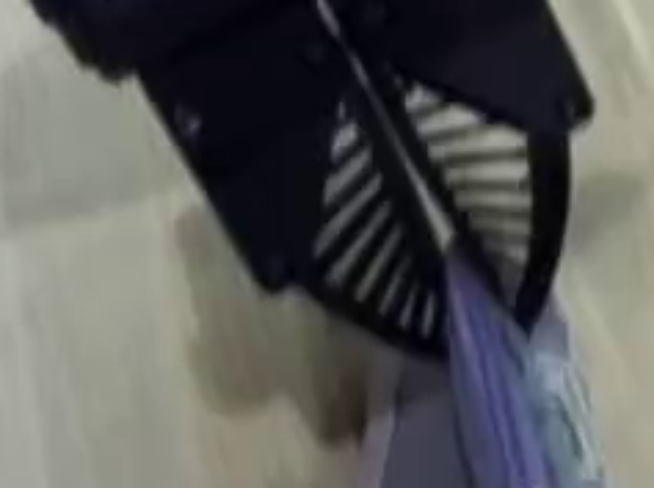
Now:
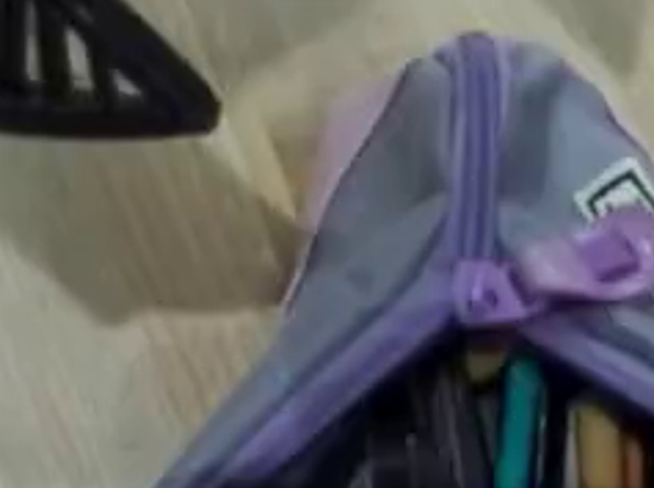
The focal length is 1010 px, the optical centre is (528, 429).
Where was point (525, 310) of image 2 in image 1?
moved
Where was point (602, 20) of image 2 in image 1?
[587, 248]
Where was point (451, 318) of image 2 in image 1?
moved
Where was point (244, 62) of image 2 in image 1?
hidden
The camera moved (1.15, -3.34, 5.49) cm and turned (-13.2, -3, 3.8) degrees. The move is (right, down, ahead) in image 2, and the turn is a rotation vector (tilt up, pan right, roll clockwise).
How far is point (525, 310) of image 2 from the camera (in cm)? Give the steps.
Match in image 1: it moved, so can't triangulate
Depth ≈ 19.0 cm
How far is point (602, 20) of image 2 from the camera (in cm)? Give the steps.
Match in image 1: (587, 248)
Lens distortion: small
Without the rotation = (587, 248) rotated by (13.2, 3, -3.8) degrees = (625, -14)
Shift in y = -14 - 20 = -34 px
Pixels from centre = -14 - 429 = -443 px
Depth = (focal length · move down - pixels from centre · move ahead) / shift = (1010 · (-3.34) - (-443) · 5.49) / (-34) = (-3373.4 - (-2432.07)) / (-34) = -941.33 / (-34) = 27.7 cm
